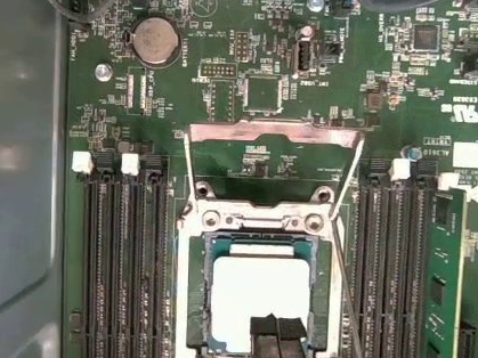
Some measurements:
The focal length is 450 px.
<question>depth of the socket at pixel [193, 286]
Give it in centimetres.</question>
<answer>~21.0 centimetres</answer>
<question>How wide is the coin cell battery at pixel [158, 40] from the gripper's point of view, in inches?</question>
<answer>~0.8 inches</answer>
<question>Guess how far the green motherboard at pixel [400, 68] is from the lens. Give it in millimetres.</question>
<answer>~209 millimetres</answer>
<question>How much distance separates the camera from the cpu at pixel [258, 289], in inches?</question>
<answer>~8.0 inches</answer>
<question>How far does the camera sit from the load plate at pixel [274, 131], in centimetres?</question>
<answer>~20.4 centimetres</answer>
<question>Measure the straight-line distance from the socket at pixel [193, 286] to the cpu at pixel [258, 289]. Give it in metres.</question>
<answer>~0.031 metres</answer>
